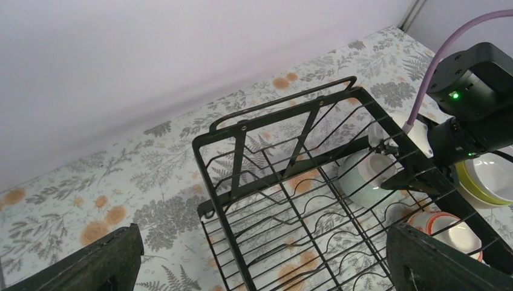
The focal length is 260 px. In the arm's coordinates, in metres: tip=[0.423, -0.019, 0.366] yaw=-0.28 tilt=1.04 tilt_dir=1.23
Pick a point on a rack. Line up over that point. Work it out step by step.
Rack: at (296, 240)
Going straight down, the gripper lands at: (246, 281)
Error right in the image ≈ 0.094 m
Error up in the image ≈ 0.093 m
Image right, in the arm's axes = (cos(yaw), sin(yaw)) = (cos(-0.28), sin(-0.28)) = (0.961, -0.276)
Image up, in the arm's axes = (-sin(yaw), cos(yaw)) = (0.276, 0.961)
Move = error right · image right + error up · image up = 0.094 · (0.961, -0.276) + 0.093 · (0.276, 0.961) = (0.116, 0.063) m
Target = tip + move = (0.423, -0.019) + (0.116, 0.063) = (0.539, 0.044) m
Length of the move = √(0.116² + 0.063²) = 0.132 m
Already lined up (within 0.02 m)? 0.132 ≥ 0.02, so no
